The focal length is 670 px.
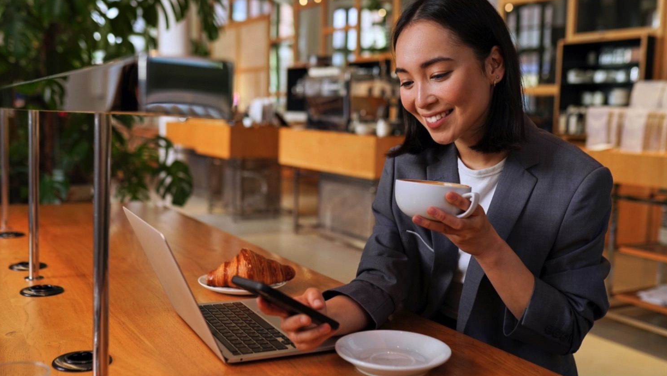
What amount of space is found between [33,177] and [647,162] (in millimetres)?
3013

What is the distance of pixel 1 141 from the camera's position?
182 centimetres

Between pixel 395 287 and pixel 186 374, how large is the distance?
1.39ft

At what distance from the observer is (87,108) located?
58 centimetres

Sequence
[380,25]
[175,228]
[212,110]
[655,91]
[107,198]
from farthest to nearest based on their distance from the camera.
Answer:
[380,25] → [655,91] → [175,228] → [107,198] → [212,110]

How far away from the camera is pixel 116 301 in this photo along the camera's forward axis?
113cm

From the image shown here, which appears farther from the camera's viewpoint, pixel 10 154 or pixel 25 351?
pixel 10 154

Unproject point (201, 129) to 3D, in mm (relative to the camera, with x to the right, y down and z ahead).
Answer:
(-1473, -652, 7481)

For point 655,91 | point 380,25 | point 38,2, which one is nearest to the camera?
point 38,2

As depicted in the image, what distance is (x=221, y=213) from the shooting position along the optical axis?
715 centimetres

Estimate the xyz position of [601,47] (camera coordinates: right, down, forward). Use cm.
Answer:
(265, -139, 665)

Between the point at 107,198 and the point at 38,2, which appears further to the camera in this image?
the point at 38,2

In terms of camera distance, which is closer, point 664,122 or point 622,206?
point 664,122

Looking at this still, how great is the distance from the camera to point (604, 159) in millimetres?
3634

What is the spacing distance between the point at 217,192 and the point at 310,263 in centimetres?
331

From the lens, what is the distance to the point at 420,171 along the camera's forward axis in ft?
4.37

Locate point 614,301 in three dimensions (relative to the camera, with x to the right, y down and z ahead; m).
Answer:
(1.65, 0.66, 3.94)

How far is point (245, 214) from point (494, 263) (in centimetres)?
592

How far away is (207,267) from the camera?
138 centimetres

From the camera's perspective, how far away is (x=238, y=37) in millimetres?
12405

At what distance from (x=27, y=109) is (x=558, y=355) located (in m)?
0.92

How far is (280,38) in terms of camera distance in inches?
435

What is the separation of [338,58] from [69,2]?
693cm
